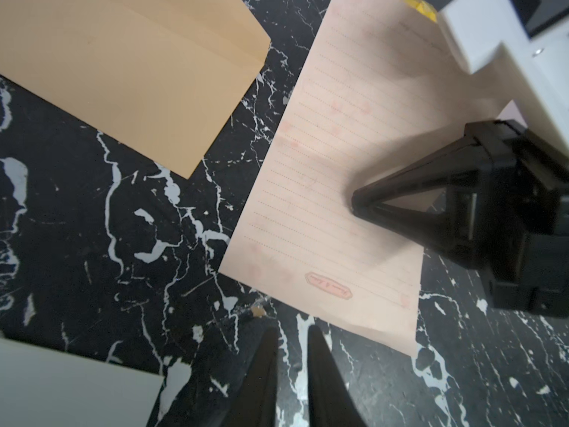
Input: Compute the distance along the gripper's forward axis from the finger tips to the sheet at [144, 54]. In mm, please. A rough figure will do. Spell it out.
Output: One hundred thirty-two millimetres
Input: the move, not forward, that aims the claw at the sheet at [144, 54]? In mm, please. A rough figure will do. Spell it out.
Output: Left by one hundred three millimetres / up by ninety-two millimetres
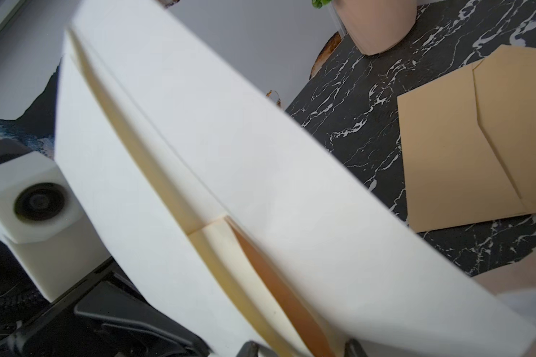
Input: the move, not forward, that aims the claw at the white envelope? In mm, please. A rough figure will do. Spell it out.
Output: Left by thirty-four millimetres / up by seventy-two millimetres
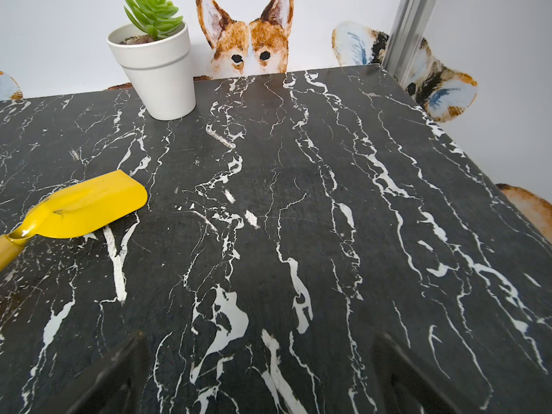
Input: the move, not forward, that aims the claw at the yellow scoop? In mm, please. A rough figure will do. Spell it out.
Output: Left by one hundred fifty millimetres / up by three millimetres
